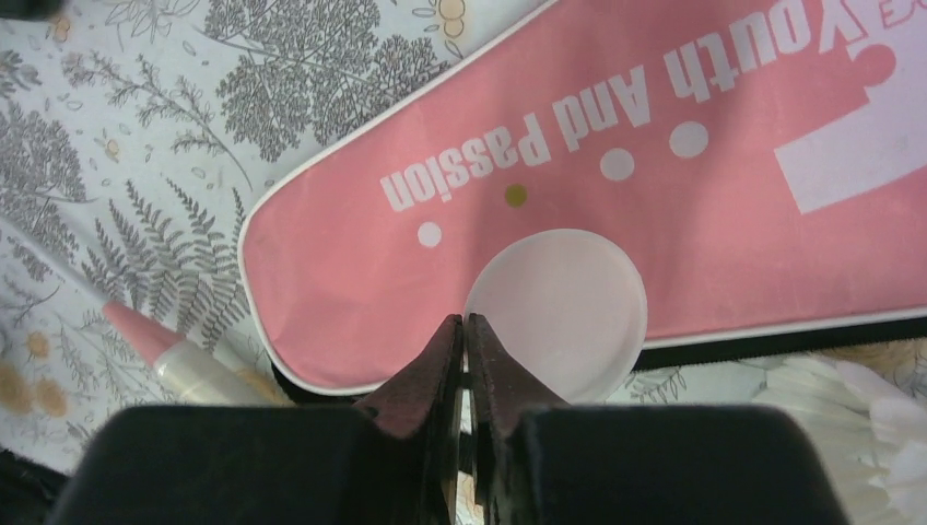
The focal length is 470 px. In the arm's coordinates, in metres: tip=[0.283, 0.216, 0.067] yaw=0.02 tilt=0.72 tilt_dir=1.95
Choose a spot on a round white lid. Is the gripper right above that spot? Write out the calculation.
Round white lid: at (559, 306)
Where the gripper would land: (502, 288)
Offset right in the image ~ 0.027 m
Offset up in the image ~ 0.004 m
Image right, in the arm's axes = (cos(yaw), sin(yaw)) = (cos(0.02), sin(0.02)) = (1.000, 0.020)
Image up, in the arm's axes = (-sin(yaw), cos(yaw)) = (-0.020, 1.000)
Move = offset right * image right + offset up * image up = 0.027 * (1.000, 0.020) + 0.004 * (-0.020, 1.000) = (0.027, 0.005) m
New position = tip + move = (0.283, 0.216) + (0.027, 0.005) = (0.310, 0.221) m
Distance to move = sqrt(0.027**2 + 0.005**2) = 0.027 m
Lined up (within 0.02 m)? 0.027 >= 0.02, so no
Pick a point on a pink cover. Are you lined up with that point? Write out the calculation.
Pink cover: at (612, 100)
Where the gripper would land: (502, 288)
Offset right in the image ~ 0.039 m
Offset up in the image ~ 0.071 m
Image right, in the arm's axes = (cos(yaw), sin(yaw)) = (cos(0.02), sin(0.02)) = (1.000, 0.020)
Image up, in the arm's axes = (-sin(yaw), cos(yaw)) = (-0.020, 1.000)
Move = offset right * image right + offset up * image up = 0.039 * (1.000, 0.020) + 0.071 * (-0.020, 1.000) = (0.038, 0.072) m
New position = tip + move = (0.283, 0.216) + (0.038, 0.072) = (0.321, 0.288) m
Distance to move = sqrt(0.038**2 + 0.072**2) = 0.081 m
Lined up (within 0.02 m)? 0.081 >= 0.02, so no
